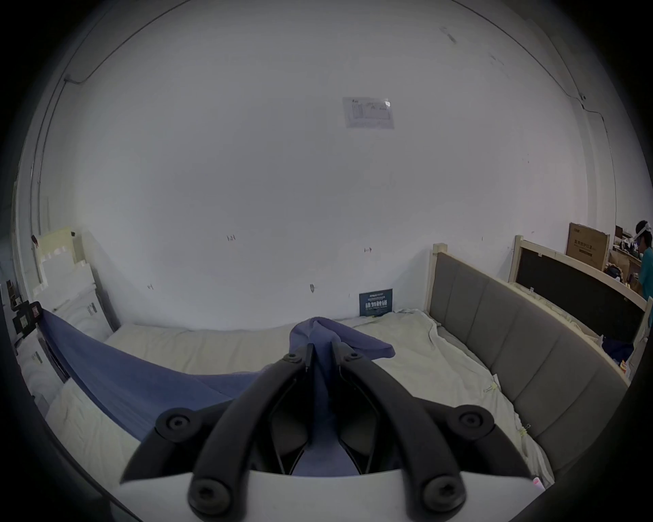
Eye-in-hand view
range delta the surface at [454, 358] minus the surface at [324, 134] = -18.3 cm
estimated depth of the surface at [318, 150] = 72.2 cm
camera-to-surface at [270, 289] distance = 88.2 cm
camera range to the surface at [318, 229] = 82.3 cm
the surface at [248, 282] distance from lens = 86.4 cm
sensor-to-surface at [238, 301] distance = 88.6 cm
